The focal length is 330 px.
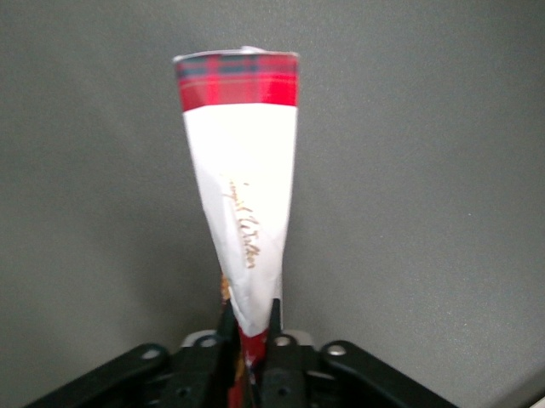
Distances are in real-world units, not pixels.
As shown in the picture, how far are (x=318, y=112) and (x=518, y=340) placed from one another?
0.21 metres

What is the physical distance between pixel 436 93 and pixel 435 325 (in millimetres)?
155

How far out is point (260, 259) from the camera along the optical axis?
0.11 meters

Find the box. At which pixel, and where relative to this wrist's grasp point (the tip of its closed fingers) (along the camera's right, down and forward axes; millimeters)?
[242, 169], offset (2, -65, -60)

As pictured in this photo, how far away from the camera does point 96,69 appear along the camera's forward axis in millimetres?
203

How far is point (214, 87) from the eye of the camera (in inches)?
4.00

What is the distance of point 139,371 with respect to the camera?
0.10 meters

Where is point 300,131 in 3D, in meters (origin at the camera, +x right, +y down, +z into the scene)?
(0.016, -0.049, 0.209)

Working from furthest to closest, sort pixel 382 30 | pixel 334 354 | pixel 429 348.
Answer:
pixel 429 348, pixel 382 30, pixel 334 354

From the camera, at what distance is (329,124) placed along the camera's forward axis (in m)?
0.21

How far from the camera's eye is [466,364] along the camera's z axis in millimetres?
229

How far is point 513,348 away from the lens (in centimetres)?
22.8

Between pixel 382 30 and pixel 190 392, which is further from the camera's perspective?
pixel 382 30

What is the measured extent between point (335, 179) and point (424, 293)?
3.89 inches

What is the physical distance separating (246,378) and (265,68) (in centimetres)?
10.6

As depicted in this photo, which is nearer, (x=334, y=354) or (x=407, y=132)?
(x=334, y=354)

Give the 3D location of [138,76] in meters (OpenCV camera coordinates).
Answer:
(-0.085, -0.082, 0.204)

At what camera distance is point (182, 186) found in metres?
0.21
